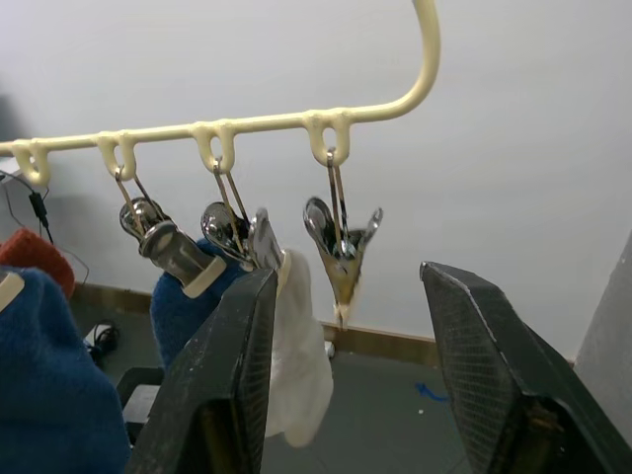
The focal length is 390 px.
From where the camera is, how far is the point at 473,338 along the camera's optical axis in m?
0.07

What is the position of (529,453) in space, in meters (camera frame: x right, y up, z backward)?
(0.035, -0.035, -0.062)

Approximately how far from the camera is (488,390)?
0.223 feet

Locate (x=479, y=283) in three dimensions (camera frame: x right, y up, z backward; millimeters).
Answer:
(34, -10, -82)

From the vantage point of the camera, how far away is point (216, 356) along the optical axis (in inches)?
2.62

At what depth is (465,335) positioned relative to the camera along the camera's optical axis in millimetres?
79

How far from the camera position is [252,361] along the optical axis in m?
0.07

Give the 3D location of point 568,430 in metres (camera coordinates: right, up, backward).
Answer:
(0.037, -0.029, -0.057)

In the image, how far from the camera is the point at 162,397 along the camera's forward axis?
0.06m

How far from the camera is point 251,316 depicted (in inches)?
2.96

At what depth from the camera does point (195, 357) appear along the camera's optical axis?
2.67 inches

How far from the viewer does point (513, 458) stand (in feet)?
0.21

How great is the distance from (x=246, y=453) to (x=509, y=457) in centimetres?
4.5
